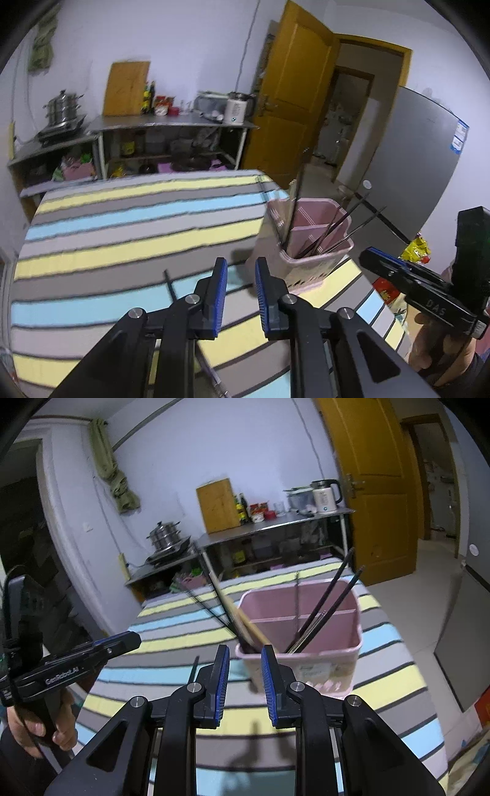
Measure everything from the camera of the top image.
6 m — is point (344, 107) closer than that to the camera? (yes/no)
Yes.

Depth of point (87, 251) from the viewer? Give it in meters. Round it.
I'd estimate 0.26 m.

